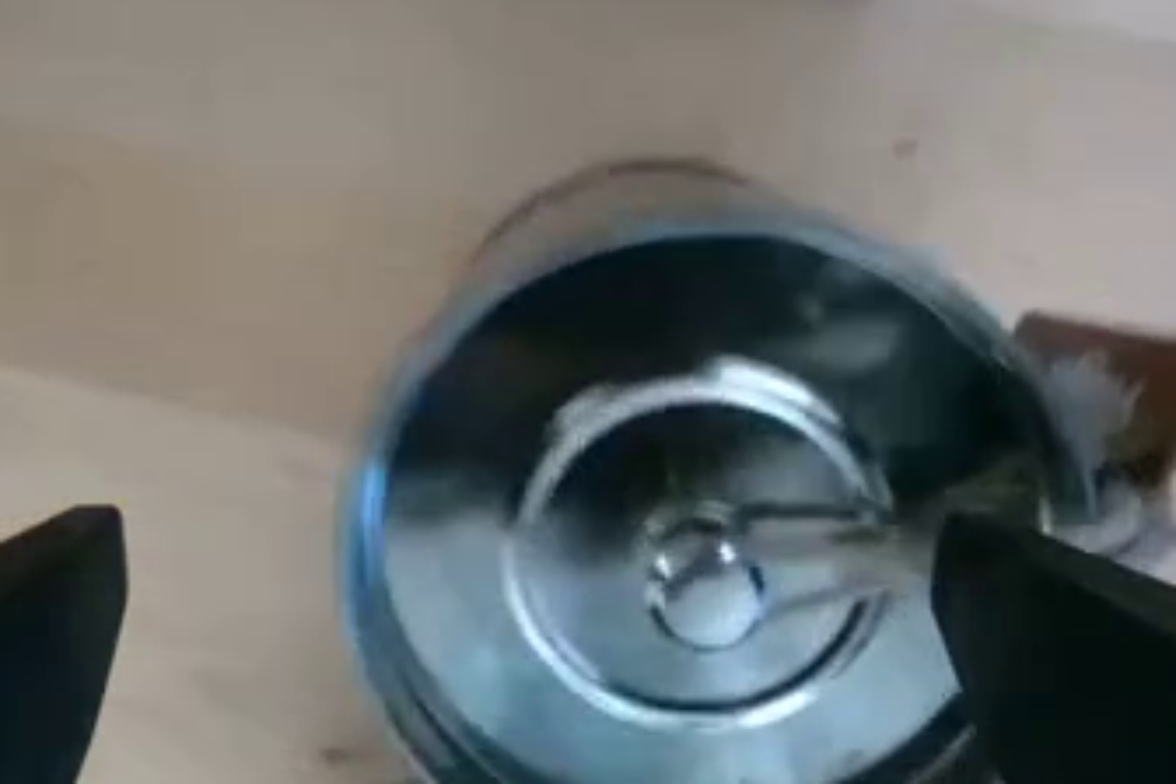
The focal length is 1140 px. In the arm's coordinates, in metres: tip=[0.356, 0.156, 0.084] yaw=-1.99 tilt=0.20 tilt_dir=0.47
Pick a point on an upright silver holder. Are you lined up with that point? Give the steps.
Upright silver holder: pixel (701, 565)
Spot straight below the gripper: (550, 519)
Offset right in the image ≈ 0.016 m
Offset up in the image ≈ -0.003 m
Image right, in the arm's axes = (cos(yaw), sin(yaw)) = (cos(-1.99), sin(-1.99)) = (-0.407, -0.913)
Image up, in the arm's axes = (-sin(yaw), cos(yaw)) = (0.913, -0.407)
Move = offset right × image right + offset up × image up = 0.016 × (-0.407, -0.913) + (-0.003) × (0.913, -0.407) = (-0.009, -0.013) m
Target = tip + move = (0.356, 0.156) + (-0.009, -0.013) = (0.347, 0.143) m
Length of the move = √((-0.009)² + (-0.013)²) = 0.016 m
Lined up (within 0.02 m)? 0.016 < 0.02, so yes
